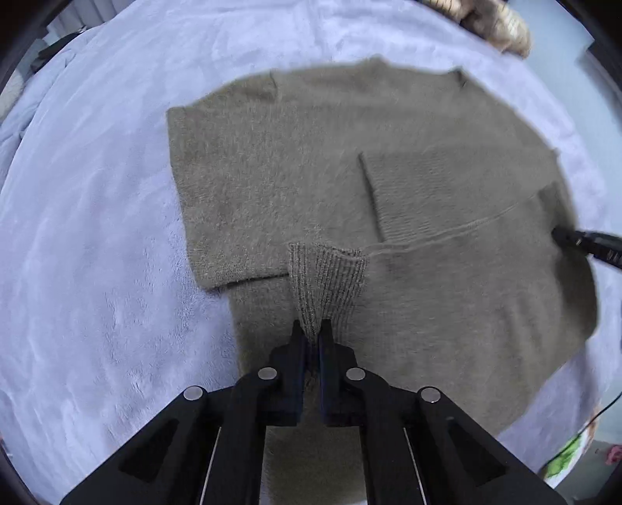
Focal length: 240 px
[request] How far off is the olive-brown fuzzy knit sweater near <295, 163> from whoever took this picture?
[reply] 15.6 cm
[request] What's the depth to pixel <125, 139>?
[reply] 14.7 cm
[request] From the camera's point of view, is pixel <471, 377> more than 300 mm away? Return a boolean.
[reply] False
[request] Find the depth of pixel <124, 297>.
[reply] 12.9 cm
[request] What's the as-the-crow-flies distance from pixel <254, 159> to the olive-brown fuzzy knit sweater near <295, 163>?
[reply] 2.9 cm
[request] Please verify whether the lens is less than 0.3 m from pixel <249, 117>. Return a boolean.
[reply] True
